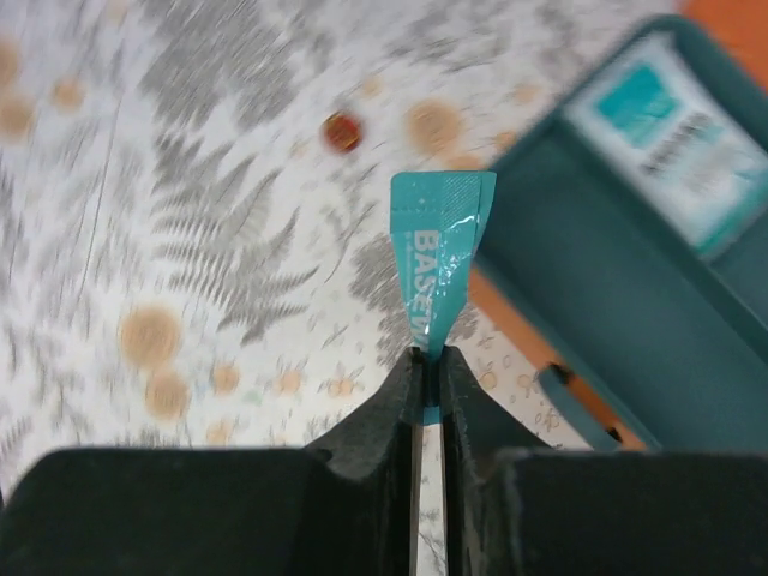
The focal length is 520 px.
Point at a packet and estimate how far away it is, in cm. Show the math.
Pixel: (647, 117)
Edge pixels: (607, 67), (754, 217)
Span in the image = √((754 - 607)² + (217 - 67)²) = 210 px
Actual span ≈ 10.2 cm
Distance from the camera = focal length × actual span / span in the image = 520 × 10.2 / 210 = 25.3 cm
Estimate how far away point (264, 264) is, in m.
0.35
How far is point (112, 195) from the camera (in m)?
0.35
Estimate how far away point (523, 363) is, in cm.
35.5
